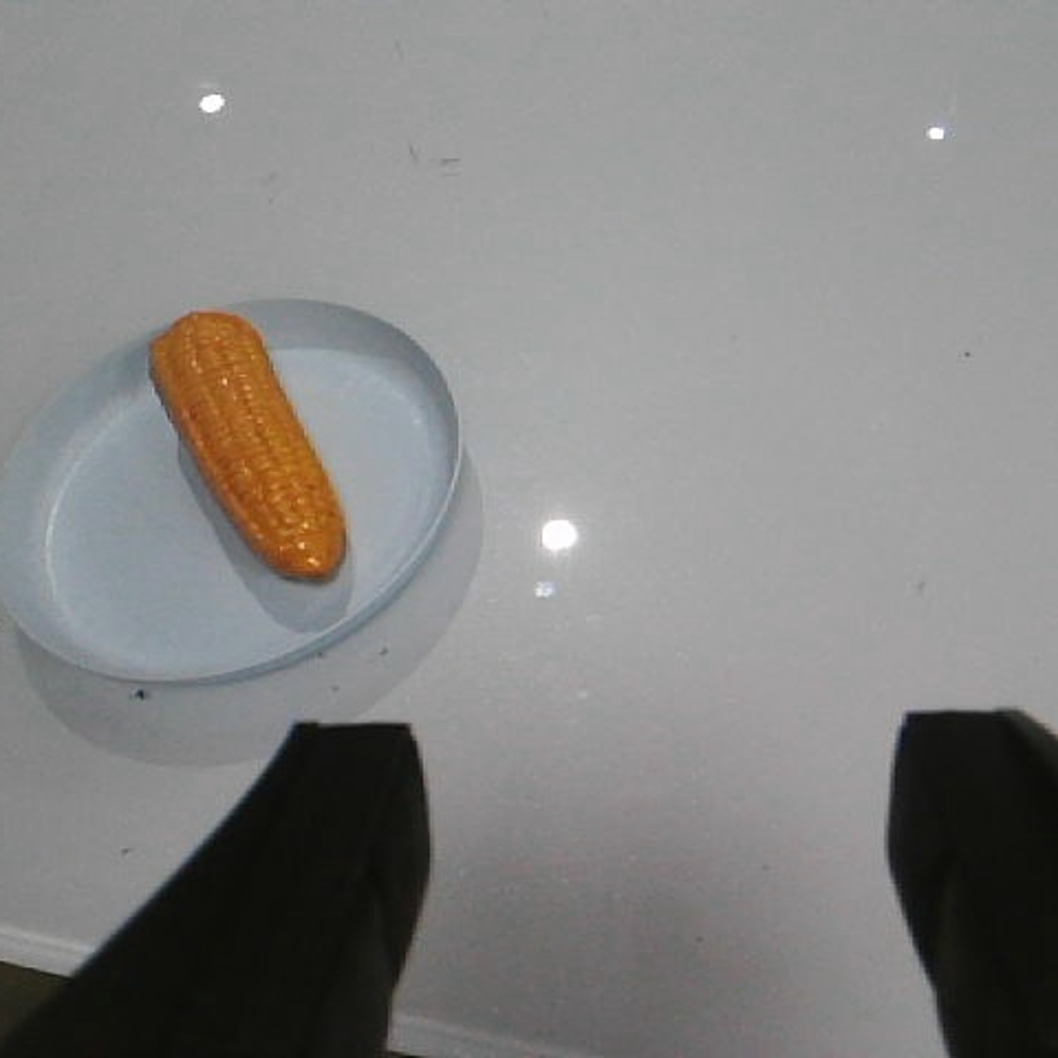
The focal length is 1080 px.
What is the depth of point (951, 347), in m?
0.46
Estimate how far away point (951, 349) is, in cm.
46.2
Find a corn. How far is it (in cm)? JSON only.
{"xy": [230, 408], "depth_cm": 41.7}
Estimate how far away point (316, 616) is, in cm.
41.0
